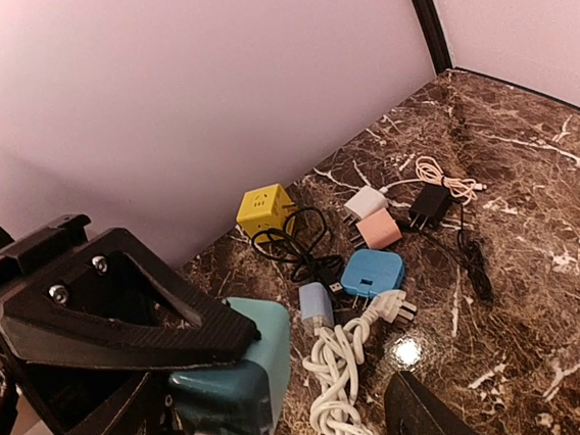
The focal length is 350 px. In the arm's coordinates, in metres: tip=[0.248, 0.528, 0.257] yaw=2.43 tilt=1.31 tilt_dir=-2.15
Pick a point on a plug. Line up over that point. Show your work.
Plug: at (431, 203)
Where the gripper would land: (274, 392)
Gap right in the image ≈ 0.094 m
Gap up in the image ≈ 0.255 m
Image right, in the arm's axes = (cos(yaw), sin(yaw)) = (cos(2.43), sin(2.43)) = (-0.757, 0.653)
Image up, in the arm's axes = (-sin(yaw), cos(yaw)) = (-0.653, -0.757)
Move = gap right * image right + gap up * image up = 0.094 * (-0.757, 0.653) + 0.255 * (-0.653, -0.757) = (-0.238, -0.132) m
New position = tip + move = (0.248, 0.528) + (-0.238, -0.132) = (0.010, 0.396) m
Length of the move = sqrt((-0.238)^2 + (-0.132)^2) = 0.272 m
Lined up before the move (within 0.02 m)? 0.272 >= 0.02, so no
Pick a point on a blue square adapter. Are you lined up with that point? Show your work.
Blue square adapter: at (372, 272)
Where the gripper would land: (274, 392)
Gap right in the image ≈ 0.004 m
Gap up in the image ≈ 0.200 m
Image right, in the arm's axes = (cos(yaw), sin(yaw)) = (cos(2.43), sin(2.43)) = (-0.757, 0.653)
Image up, in the arm's axes = (-sin(yaw), cos(yaw)) = (-0.653, -0.757)
Move = gap right * image right + gap up * image up = 0.004 * (-0.757, 0.653) + 0.200 * (-0.653, -0.757) = (-0.134, -0.149) m
New position = tip + move = (0.248, 0.528) + (-0.134, -0.149) = (0.114, 0.379) m
Length of the move = sqrt((-0.134)^2 + (-0.149)^2) = 0.200 m
Lined up (within 0.02 m)? 0.200 >= 0.02, so no
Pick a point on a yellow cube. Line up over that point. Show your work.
Yellow cube: at (266, 207)
Where the gripper would land: (274, 392)
Gap right in the image ≈ -0.108 m
Gap up in the image ≈ 0.323 m
Image right, in the arm's axes = (cos(yaw), sin(yaw)) = (cos(2.43), sin(2.43)) = (-0.757, 0.653)
Image up, in the arm's axes = (-sin(yaw), cos(yaw)) = (-0.653, -0.757)
Move = gap right * image right + gap up * image up = -0.108 * (-0.757, 0.653) + 0.323 * (-0.653, -0.757) = (-0.129, -0.315) m
New position = tip + move = (0.248, 0.528) + (-0.129, -0.315) = (0.119, 0.213) m
Length of the move = sqrt((-0.129)^2 + (-0.315)^2) = 0.340 m
Lined up before the move (within 0.02 m)? 0.340 >= 0.02, so no
